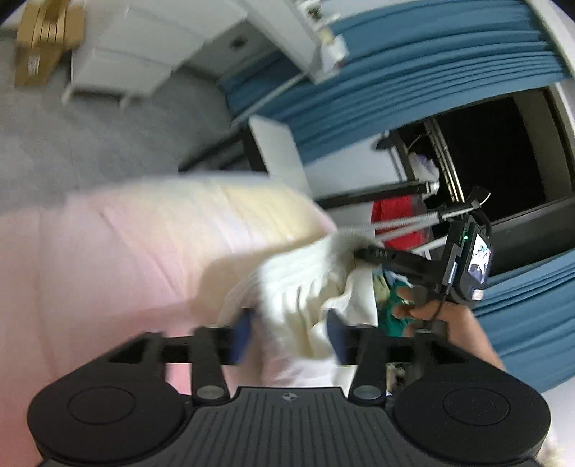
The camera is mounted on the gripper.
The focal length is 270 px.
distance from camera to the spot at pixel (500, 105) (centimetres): 144.9
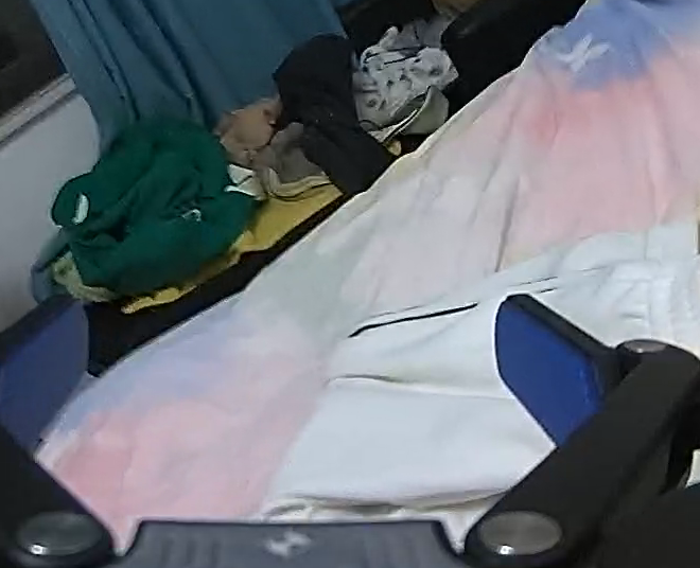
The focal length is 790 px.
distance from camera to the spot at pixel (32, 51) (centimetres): 184.0
